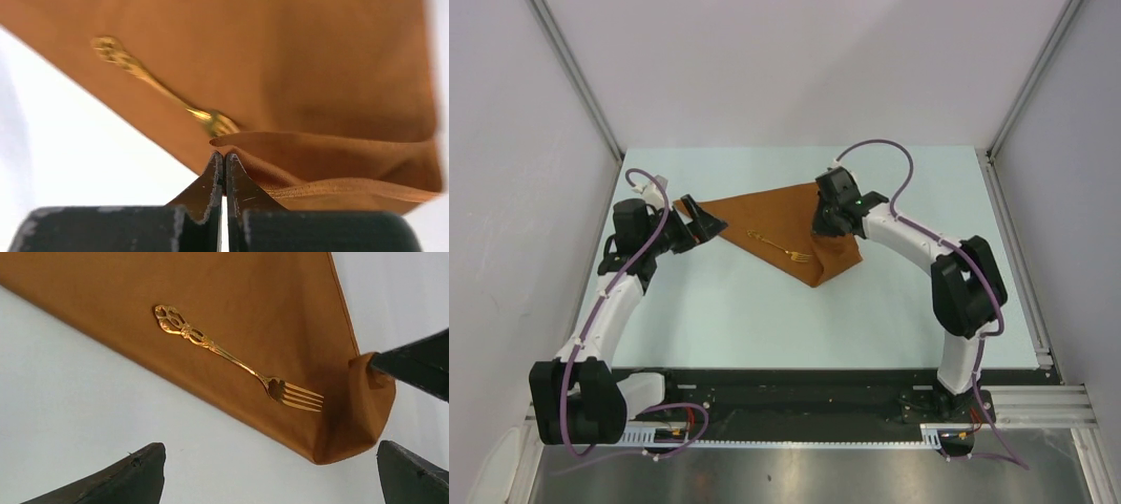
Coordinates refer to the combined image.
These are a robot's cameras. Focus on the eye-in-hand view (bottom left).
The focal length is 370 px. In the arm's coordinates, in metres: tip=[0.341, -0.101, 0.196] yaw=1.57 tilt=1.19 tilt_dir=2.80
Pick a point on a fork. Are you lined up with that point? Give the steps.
Fork: pixel (240, 362)
Where the gripper would land if lowered straight down: (122, 463)
Gap right in the image ≈ 0.111 m
Gap up in the image ≈ 0.105 m
Image right, in the arm's axes = (cos(yaw), sin(yaw)) = (cos(1.57), sin(1.57)) = (0.001, 1.000)
Image up, in the arm's axes = (-sin(yaw), cos(yaw)) = (-1.000, 0.001)
Move = gap right · image right + gap up · image up = 0.111 · (0.001, 1.000) + 0.105 · (-1.000, 0.001) = (-0.105, 0.111) m
Goal = tip + move = (0.341, -0.101) + (-0.105, 0.111) = (0.236, 0.010) m
Distance to move = √((-0.105)² + 0.111²) = 0.153 m
Lined up (within 0.02 m)? 0.153 ≥ 0.02, so no
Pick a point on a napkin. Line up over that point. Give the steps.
Napkin: pixel (206, 264)
Where the gripper would land if lowered straight down: (122, 463)
Gap right in the image ≈ 0.068 m
Gap up in the image ≈ 0.199 m
Image right, in the arm's axes = (cos(yaw), sin(yaw)) = (cos(1.57), sin(1.57)) = (0.001, 1.000)
Image up, in the arm's axes = (-sin(yaw), cos(yaw)) = (-1.000, 0.001)
Move = gap right · image right + gap up · image up = 0.068 · (0.001, 1.000) + 0.199 · (-1.000, 0.001) = (-0.199, 0.068) m
Goal = tip + move = (0.341, -0.101) + (-0.199, 0.068) = (0.142, -0.033) m
Distance to move = √((-0.199)² + 0.068²) = 0.210 m
Lined up already (within 0.02 m)? 0.210 ≥ 0.02, so no
